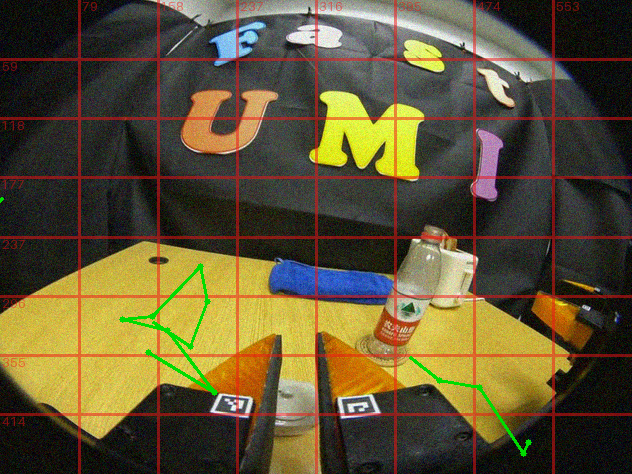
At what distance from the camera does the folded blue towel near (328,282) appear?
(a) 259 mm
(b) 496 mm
b
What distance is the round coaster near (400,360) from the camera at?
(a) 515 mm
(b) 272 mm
b
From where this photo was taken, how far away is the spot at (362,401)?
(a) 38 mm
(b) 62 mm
b
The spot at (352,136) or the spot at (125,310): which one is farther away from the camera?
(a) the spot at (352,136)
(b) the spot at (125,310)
a
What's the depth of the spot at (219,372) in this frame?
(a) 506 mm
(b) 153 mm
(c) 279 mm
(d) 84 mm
d
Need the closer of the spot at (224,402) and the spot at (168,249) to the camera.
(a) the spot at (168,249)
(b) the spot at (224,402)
b
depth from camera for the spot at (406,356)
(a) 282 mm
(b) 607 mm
a
